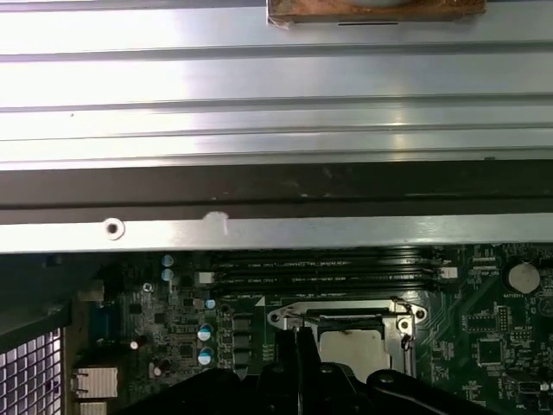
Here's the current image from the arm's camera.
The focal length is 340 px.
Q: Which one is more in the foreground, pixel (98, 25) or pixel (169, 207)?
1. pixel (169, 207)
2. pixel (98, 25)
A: 1. pixel (169, 207)
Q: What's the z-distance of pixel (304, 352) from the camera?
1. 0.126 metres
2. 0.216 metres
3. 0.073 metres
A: 1. 0.126 metres
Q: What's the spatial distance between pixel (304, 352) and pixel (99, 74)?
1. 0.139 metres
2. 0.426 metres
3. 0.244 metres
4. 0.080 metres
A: 3. 0.244 metres
